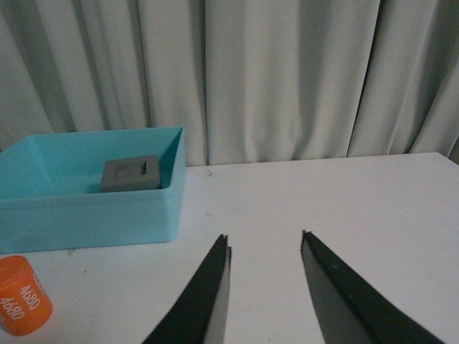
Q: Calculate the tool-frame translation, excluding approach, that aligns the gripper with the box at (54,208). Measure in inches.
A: Left: 9.7 in, down: 6.4 in.
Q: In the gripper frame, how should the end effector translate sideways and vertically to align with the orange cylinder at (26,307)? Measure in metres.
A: Left: 0.228 m, down: 0.207 m.
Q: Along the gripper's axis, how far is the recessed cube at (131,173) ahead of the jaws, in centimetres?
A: 32.8 cm.
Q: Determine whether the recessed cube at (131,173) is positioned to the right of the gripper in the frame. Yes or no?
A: No.
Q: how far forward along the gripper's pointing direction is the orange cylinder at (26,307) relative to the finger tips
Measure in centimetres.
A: 11.6 cm.
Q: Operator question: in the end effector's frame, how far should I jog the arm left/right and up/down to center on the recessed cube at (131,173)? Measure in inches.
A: Left: 6.7 in, down: 6.3 in.
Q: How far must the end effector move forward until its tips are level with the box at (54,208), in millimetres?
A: 234 mm.
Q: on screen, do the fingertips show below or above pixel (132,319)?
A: Above.
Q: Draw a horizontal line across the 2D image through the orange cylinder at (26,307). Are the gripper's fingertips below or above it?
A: Above.
